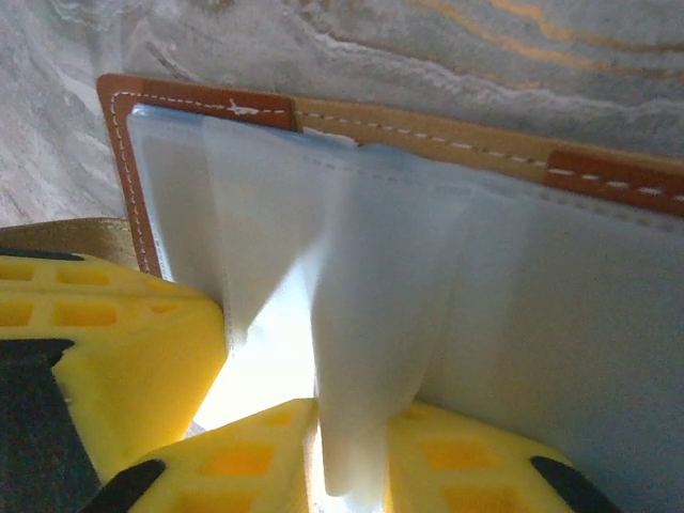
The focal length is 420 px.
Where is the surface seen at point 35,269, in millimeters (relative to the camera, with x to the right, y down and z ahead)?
(-65, 3, 88)

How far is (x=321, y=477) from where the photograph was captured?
94 mm

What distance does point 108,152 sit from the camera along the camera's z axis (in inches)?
4.65

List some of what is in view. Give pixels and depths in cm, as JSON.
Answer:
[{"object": "sleeve leaf", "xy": [353, 353], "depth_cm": 7.5}]

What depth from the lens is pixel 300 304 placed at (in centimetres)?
8.0

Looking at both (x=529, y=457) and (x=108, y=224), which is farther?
(x=108, y=224)

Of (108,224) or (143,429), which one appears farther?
(108,224)

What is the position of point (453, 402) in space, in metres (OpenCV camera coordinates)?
(0.020, 0.026, 0.074)

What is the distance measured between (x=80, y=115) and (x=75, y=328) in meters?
0.078

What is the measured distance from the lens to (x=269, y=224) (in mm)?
79

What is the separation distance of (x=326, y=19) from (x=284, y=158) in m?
0.023

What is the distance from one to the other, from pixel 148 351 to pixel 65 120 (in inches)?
3.52

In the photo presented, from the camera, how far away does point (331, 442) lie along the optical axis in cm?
8.8

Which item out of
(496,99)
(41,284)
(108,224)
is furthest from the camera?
(108,224)

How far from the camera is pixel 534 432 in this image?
68 millimetres

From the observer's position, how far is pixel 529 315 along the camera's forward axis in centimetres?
6.1

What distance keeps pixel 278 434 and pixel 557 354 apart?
47 millimetres

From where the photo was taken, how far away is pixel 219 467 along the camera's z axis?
67 millimetres
